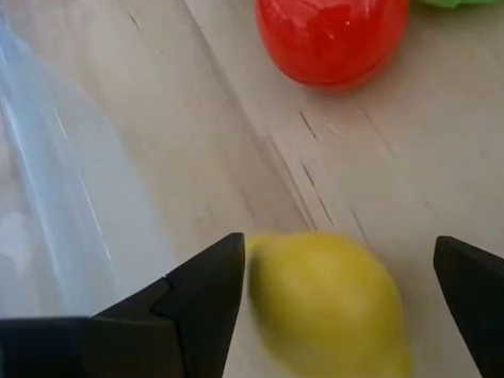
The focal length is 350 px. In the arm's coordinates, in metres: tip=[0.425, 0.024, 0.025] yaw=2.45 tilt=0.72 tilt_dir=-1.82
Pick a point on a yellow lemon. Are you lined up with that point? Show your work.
Yellow lemon: at (328, 307)
Spot straight below the gripper: (336, 248)
Offset right in the picture ~ 0.000 m
Offset up in the picture ~ -0.017 m
Picture right, in the arm's axes = (cos(yaw), sin(yaw)) = (cos(2.45), sin(2.45)) = (-0.770, 0.638)
Picture up, in the arm's axes = (-sin(yaw), cos(yaw)) = (-0.638, -0.770)
Move = offset right * picture right + offset up * picture up = 0.000 * (-0.770, 0.638) + (-0.017) * (-0.638, -0.770) = (0.011, 0.013) m
Target = tip + move = (0.425, 0.024) + (0.011, 0.013) = (0.436, 0.037) m
Distance to move = sqrt(0.011**2 + 0.013**2) = 0.017 m
Lined up (within 0.02 m)? 0.017 < 0.02, so yes
